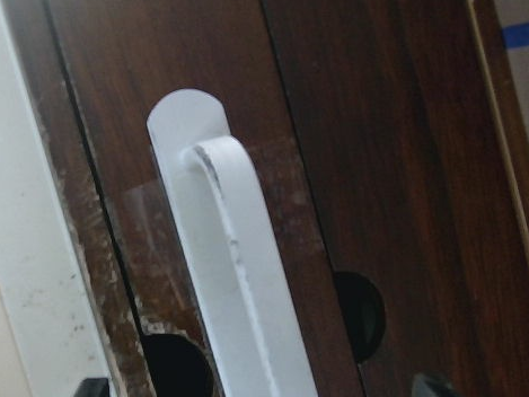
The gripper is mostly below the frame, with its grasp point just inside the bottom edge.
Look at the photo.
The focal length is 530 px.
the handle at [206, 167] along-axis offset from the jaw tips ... 2 centimetres.
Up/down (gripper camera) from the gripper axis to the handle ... Up.
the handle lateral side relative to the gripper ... Left.
